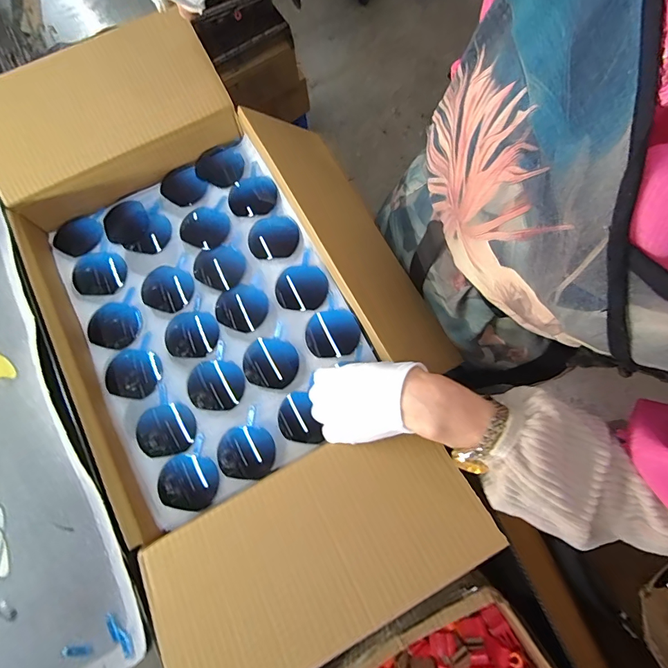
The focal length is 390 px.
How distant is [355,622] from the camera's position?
307 mm

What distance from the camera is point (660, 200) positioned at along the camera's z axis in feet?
0.48

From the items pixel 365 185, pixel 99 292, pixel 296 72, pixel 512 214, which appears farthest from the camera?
pixel 365 185

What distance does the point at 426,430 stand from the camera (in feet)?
1.04

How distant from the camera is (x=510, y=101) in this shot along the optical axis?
7.71 inches

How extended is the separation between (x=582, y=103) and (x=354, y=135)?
1.51m

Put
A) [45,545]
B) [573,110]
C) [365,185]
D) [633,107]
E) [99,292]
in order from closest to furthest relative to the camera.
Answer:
[633,107] < [573,110] < [45,545] < [99,292] < [365,185]

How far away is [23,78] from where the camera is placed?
1.516 ft

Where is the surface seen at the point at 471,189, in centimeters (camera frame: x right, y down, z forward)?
(8.6, -9.1, 24.5)

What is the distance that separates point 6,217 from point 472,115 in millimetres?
514

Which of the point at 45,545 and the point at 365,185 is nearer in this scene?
the point at 45,545

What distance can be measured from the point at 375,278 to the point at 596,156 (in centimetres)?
41.4

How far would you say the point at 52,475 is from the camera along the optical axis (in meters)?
0.38

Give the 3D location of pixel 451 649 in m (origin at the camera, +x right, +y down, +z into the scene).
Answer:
(0.126, 0.337, 0.415)

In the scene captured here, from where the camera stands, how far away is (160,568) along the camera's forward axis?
1.132 feet

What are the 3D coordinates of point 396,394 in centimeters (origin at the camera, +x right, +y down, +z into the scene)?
(5.3, 5.1, 33.0)

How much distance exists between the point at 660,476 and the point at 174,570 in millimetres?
385

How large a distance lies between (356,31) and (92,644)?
78.63 inches

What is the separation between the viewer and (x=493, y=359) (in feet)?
1.50

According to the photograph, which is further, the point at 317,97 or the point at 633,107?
the point at 317,97

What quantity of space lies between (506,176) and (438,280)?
0.22 meters

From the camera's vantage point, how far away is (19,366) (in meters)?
0.41
